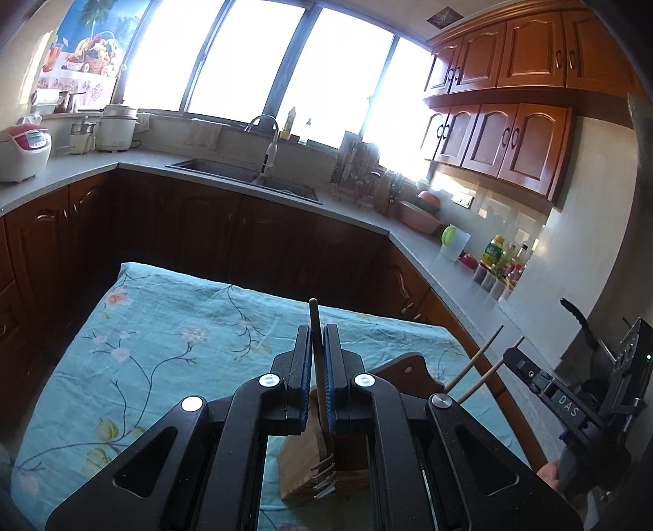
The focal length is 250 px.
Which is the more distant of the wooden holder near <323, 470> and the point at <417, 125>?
That would be the point at <417, 125>.

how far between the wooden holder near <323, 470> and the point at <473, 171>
Straight line: 132 cm.

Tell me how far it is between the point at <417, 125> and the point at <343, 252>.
Somewhere around 120 cm.

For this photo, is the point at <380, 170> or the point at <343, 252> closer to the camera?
The point at <343, 252> is in front.

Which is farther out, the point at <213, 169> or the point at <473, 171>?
That's the point at <213, 169>.

